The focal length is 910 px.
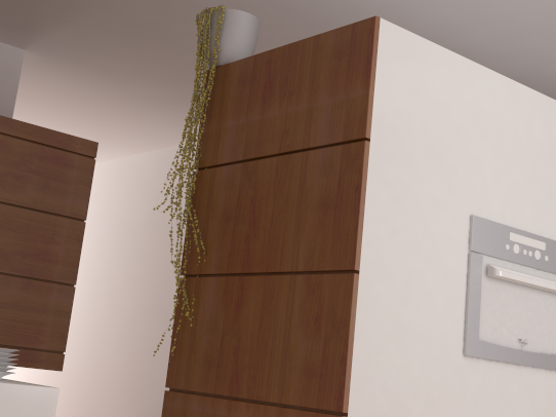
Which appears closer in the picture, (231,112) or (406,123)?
(406,123)

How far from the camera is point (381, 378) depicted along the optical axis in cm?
270

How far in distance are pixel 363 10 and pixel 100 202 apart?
4074 millimetres

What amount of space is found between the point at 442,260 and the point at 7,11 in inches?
105

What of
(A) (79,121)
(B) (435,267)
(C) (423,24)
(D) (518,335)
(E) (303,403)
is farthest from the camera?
(A) (79,121)

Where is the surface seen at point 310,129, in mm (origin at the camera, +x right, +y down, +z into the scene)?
(105, -255, 2944)

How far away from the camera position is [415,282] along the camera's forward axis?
2833mm

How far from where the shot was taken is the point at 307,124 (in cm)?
296

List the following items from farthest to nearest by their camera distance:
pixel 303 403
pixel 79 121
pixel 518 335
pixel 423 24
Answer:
1. pixel 79 121
2. pixel 423 24
3. pixel 518 335
4. pixel 303 403

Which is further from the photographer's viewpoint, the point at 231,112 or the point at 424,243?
the point at 231,112

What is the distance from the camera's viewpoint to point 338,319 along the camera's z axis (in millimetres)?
2678

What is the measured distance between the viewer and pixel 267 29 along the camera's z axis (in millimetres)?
4337

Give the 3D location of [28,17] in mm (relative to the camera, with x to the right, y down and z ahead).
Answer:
(-1262, -960, 4511)

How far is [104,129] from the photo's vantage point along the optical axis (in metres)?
6.58

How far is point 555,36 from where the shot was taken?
408 cm

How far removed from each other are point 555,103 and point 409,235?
0.99 meters

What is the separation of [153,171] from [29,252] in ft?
8.21

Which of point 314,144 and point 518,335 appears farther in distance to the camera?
point 518,335

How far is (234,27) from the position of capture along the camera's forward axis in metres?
3.41

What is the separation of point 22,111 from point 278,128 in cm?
372

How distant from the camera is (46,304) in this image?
4.60 m

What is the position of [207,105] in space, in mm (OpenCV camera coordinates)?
(-262, -384, 3363)

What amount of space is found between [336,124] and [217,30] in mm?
813
